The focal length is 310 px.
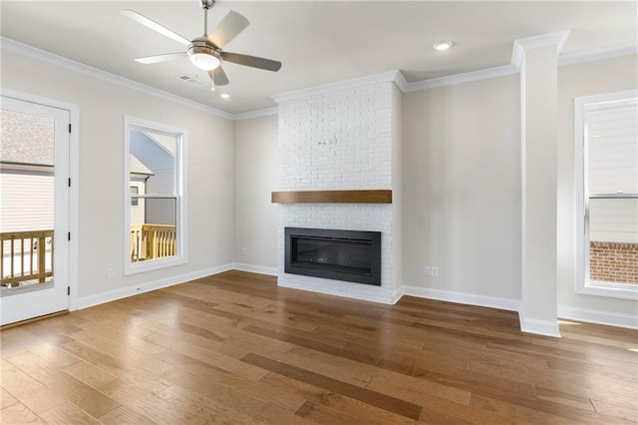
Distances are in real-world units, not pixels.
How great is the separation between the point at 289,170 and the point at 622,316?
432 centimetres

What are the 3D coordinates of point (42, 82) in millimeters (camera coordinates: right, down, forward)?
(-3070, -1444, 3389)

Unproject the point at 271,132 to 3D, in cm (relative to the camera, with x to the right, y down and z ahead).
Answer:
(-85, -144, 546)

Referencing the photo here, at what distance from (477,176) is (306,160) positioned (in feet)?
7.61

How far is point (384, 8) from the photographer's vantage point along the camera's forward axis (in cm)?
257

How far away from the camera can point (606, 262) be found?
3381mm

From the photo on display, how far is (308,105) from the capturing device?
4.53 m

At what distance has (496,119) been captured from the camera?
375 cm

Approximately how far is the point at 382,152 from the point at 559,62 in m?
2.16

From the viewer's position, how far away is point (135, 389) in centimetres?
212

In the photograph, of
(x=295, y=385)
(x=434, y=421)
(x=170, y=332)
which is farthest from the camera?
(x=170, y=332)

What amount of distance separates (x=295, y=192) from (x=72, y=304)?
122 inches

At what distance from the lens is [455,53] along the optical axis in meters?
3.34

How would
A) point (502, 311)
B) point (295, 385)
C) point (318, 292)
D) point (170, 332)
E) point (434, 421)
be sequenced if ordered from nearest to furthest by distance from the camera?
point (434, 421)
point (295, 385)
point (170, 332)
point (502, 311)
point (318, 292)

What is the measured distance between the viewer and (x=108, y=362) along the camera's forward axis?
8.12ft

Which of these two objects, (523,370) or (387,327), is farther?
(387,327)

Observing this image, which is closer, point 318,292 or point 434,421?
point 434,421

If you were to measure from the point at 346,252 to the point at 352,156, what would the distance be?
4.47 ft

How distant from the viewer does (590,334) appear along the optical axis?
3.00m

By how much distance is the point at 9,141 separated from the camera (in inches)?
124

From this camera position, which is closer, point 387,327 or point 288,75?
point 387,327

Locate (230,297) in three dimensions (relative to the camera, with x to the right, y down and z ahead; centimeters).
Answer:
(-120, 116, 415)

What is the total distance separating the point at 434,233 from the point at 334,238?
1.36 meters
